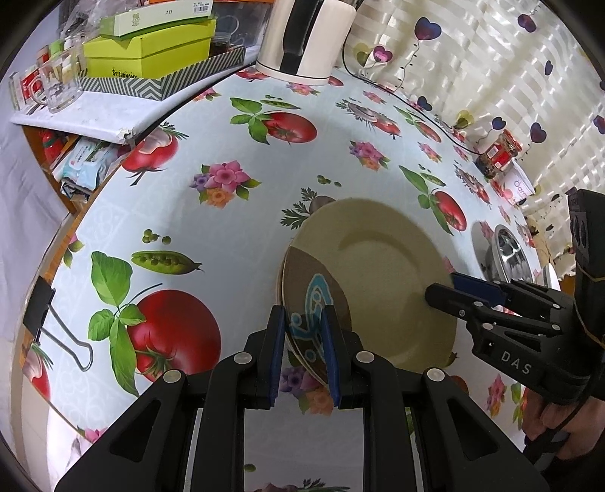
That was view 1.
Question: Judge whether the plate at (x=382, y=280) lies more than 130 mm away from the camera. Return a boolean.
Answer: true

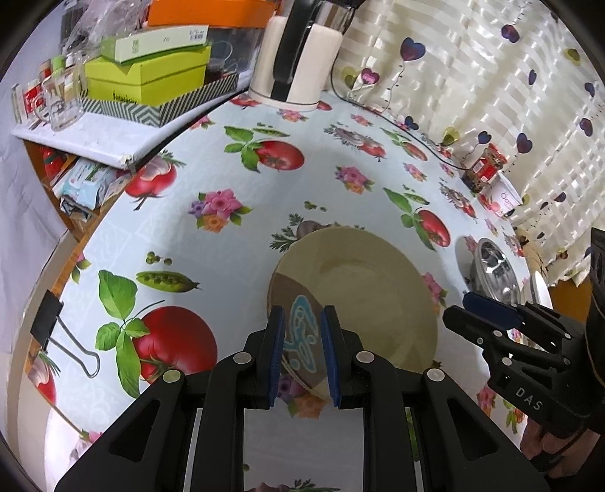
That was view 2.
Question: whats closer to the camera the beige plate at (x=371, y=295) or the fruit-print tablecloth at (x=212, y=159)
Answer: beige plate

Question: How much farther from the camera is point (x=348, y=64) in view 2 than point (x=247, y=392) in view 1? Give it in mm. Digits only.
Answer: 338

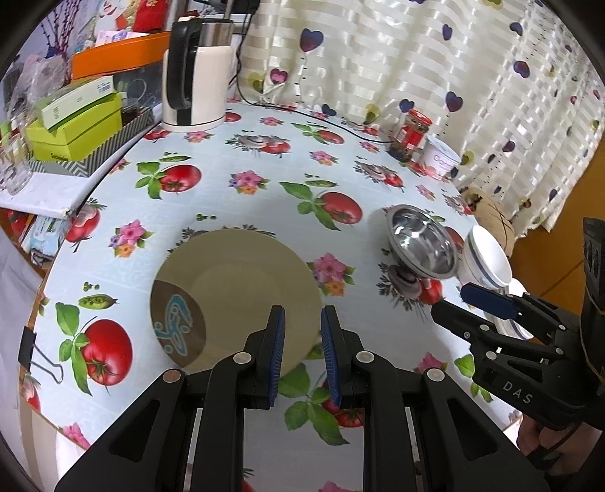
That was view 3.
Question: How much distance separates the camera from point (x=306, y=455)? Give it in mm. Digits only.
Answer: 146

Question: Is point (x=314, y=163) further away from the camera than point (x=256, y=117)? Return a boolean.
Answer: false

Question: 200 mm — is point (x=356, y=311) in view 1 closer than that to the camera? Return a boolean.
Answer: true

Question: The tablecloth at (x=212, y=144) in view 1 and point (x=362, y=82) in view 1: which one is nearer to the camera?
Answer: tablecloth at (x=212, y=144) in view 1

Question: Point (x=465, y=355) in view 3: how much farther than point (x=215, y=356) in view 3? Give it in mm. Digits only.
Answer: 78

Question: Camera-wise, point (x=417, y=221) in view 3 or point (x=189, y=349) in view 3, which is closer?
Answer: point (x=189, y=349) in view 3

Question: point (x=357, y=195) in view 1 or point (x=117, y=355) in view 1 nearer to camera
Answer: point (x=117, y=355) in view 1

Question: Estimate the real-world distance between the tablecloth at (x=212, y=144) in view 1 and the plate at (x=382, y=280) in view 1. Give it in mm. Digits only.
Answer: 204

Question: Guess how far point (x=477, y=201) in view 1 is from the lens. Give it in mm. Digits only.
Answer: 328

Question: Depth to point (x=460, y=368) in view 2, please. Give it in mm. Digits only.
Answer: 195

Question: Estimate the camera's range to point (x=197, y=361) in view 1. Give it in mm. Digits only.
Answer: 127

